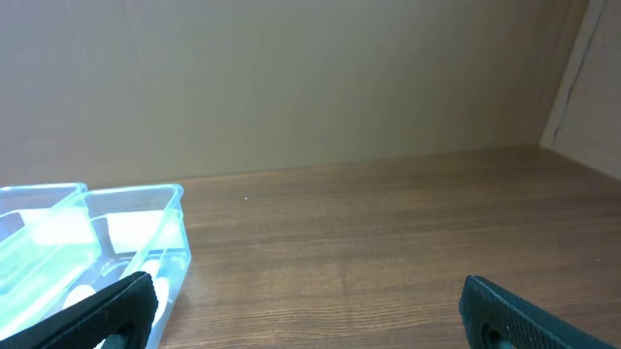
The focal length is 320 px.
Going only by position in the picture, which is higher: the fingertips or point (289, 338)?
The fingertips.

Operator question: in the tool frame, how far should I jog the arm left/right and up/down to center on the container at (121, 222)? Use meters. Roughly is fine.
Left 0.23 meters, down 0.15 meters.

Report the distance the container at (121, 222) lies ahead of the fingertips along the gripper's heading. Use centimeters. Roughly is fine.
Approximately 26 centimeters.

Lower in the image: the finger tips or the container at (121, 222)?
The finger tips.

